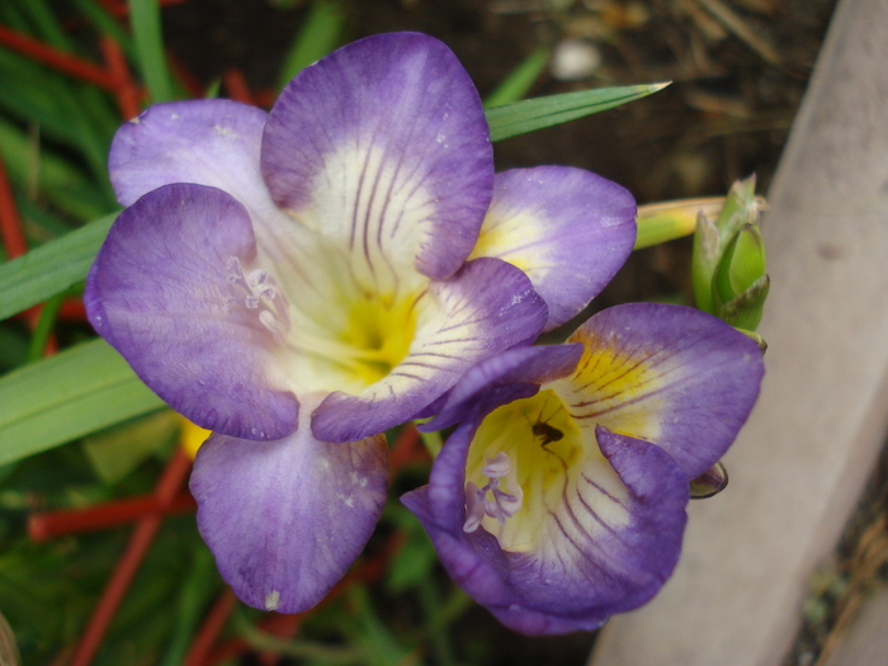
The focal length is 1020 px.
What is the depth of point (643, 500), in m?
0.100
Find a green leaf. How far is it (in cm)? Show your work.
Position in the image: (560, 108)
Endpoints: (490, 124), (667, 84)
Apparent size = √((667 - 490)² + (124 - 84)²) = 181 px
Real size ≈ 2.1 cm
Distance = focal length × real size / apparent size = 1020 × 2.1 / 181 = 11.8 cm
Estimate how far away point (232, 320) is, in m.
0.109
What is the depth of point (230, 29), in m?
0.221
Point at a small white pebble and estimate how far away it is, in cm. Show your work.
Position in the image: (575, 60)
Endpoints: (552, 67), (600, 52)
Apparent size = √((600 - 552)² + (67 - 52)²) = 50 px
Real size ≈ 1.1 cm
Distance = focal length × real size / apparent size = 1020 × 1.1 / 50 = 22.4 cm
